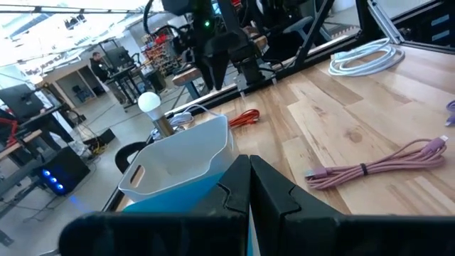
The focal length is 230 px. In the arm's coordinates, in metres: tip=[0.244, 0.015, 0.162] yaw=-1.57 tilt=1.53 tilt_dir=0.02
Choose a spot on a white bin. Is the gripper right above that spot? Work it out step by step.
White bin: pixel (195, 153)
Going straight down, the gripper lands: below the image
Error right in the image: about -0.152 m
Error up in the image: about 0.347 m
Image right, in the arm's axes = (cos(yaw), sin(yaw)) = (cos(-1.57), sin(-1.57)) = (0.001, -1.000)
Image up, in the arm's axes = (-sin(yaw), cos(yaw)) = (1.000, 0.001)
Move = error right * image right + error up * image up = -0.152 * (0.001, -1.000) + 0.347 * (1.000, 0.001) = (0.347, 0.152) m
New position = tip + move = (0.244, 0.015) + (0.347, 0.152) = (0.591, 0.167) m
Length of the move = sqrt(0.347^2 + 0.152^2) = 0.379 m
Lined up (within 0.02 m)? 0.379 >= 0.02, so no
